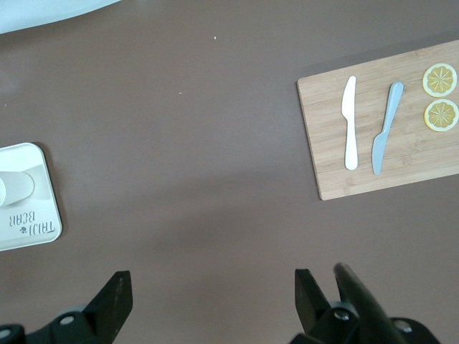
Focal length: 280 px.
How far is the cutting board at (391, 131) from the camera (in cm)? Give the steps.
Actual size: about 24.0 cm
Endpoints: (377, 60), (402, 184)
Size in pixels = sqrt((402 - 377)^2 + (184 - 60)^2) = 126 px
Distance from the camera = focal length * actual size / size in pixels = 280 * 24.0 / 126 = 53.3 cm
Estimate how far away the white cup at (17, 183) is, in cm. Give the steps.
Actual size: about 6.2 cm
Endpoints: (17, 172), (17, 201)
Size in pixels = 201 - 172 = 29 px
Distance from the camera = focal length * actual size / size in pixels = 280 * 6.2 / 29 = 59.9 cm
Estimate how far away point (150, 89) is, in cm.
56.3
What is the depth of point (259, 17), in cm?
53.3
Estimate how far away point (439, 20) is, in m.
0.51
